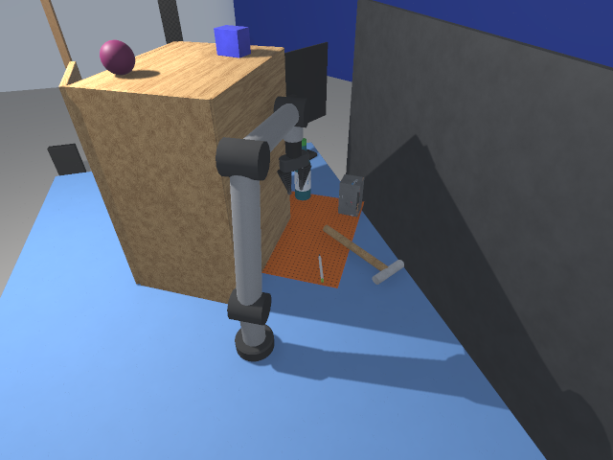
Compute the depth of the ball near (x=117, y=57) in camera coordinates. 75.8 centimetres
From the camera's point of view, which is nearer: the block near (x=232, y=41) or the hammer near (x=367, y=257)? the block
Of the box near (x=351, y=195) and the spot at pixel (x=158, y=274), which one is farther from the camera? the box near (x=351, y=195)
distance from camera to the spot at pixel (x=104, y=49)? 75.4 centimetres
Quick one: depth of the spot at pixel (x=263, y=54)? 94.7 centimetres
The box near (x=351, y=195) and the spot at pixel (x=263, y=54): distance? 53.9 centimetres
